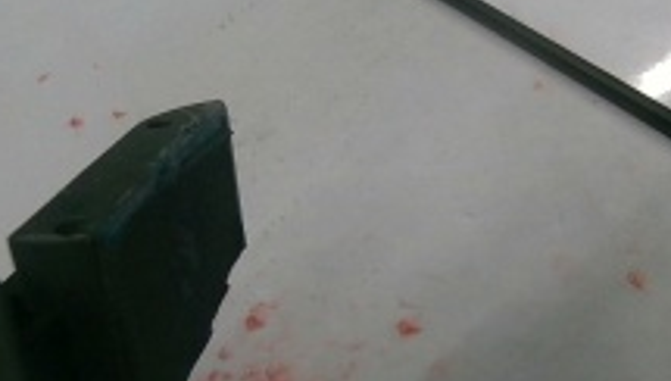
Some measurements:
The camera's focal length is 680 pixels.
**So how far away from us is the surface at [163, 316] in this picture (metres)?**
0.084 m.

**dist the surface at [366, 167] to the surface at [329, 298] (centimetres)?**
3.2 cm.

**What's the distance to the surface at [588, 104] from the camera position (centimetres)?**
14.8 cm.

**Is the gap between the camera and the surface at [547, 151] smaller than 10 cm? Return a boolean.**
False

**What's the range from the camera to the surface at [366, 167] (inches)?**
6.2 in.

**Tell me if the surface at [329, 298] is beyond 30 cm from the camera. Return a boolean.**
False

